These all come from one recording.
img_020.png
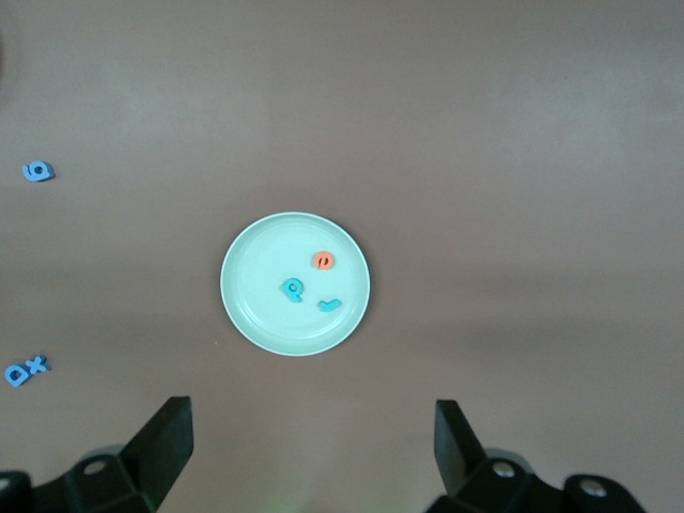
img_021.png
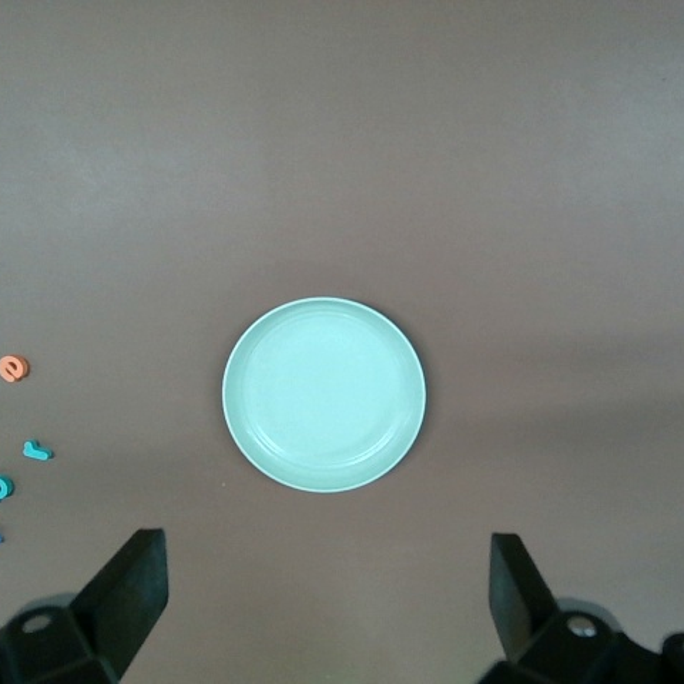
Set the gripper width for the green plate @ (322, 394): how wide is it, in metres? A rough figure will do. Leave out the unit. 0.20
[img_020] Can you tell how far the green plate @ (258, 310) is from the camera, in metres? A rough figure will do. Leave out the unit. 0.58
